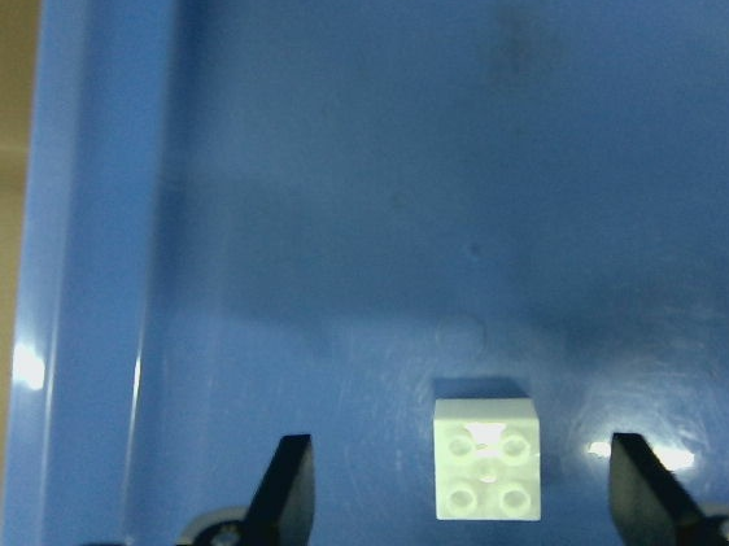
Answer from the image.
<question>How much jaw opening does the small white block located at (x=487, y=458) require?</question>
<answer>3.3 centimeters.</answer>
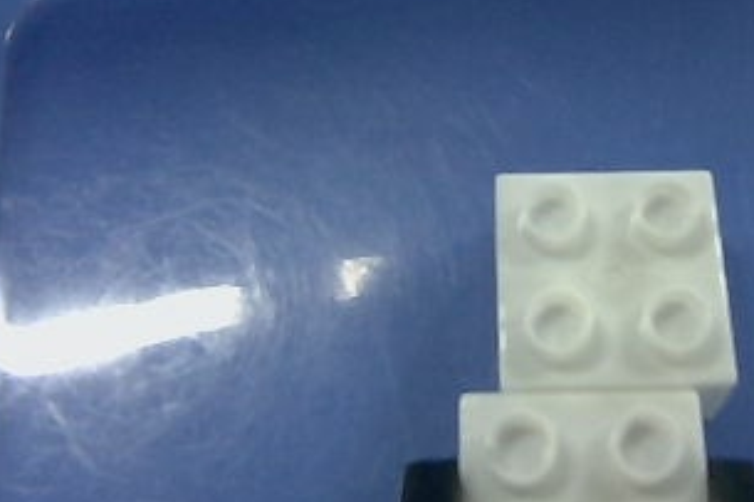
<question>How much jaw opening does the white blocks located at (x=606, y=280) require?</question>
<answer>3.2 centimeters.</answer>
